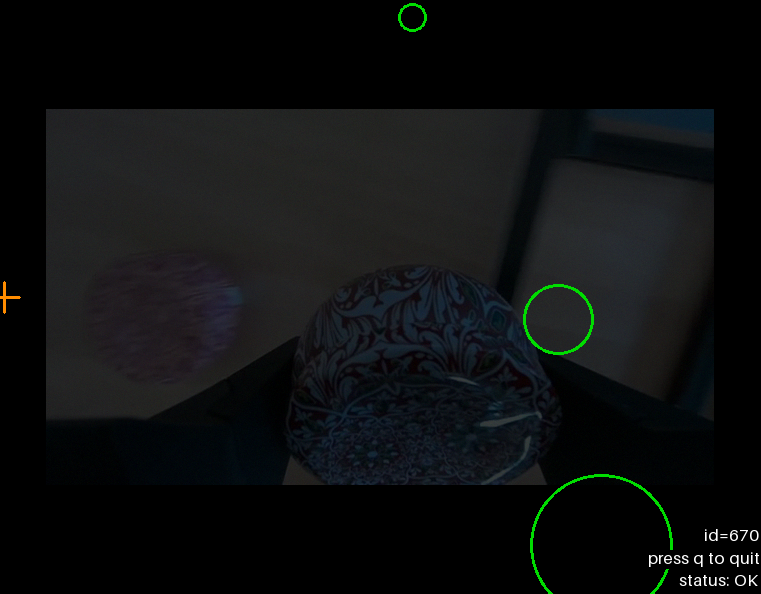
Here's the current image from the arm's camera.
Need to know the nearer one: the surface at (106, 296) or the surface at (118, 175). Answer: surface at (106, 296)
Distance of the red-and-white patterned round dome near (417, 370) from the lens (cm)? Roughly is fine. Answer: 7
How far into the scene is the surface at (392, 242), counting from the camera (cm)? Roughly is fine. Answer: 17
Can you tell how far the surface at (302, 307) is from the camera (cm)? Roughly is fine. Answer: 18
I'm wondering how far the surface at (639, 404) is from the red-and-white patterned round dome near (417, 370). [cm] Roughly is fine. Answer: 4
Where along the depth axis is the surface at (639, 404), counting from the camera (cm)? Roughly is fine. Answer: 6
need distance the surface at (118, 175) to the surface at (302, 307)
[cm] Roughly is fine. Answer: 12
